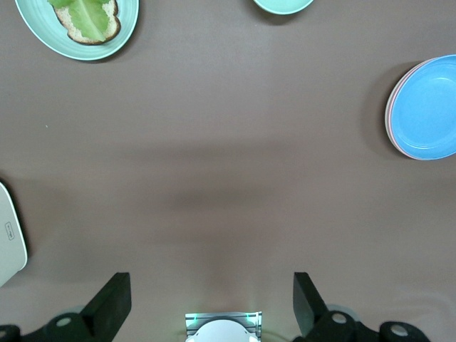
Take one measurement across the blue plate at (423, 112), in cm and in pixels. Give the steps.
Real size ≈ 18.7 cm
Edges: (423, 65), (423, 159)
Apparent size = 159 − 65 = 94 px
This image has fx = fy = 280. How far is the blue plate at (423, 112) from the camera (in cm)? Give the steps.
Depth = focal length × real size / apparent size = 280 × 18.7 / 94 = 55.7 cm
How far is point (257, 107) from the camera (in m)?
0.544
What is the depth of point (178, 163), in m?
0.571
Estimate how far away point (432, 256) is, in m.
0.673
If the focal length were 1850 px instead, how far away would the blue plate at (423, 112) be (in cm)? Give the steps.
Depth = focal length × real size / apparent size = 1850 × 18.7 / 94 = 368.0 cm
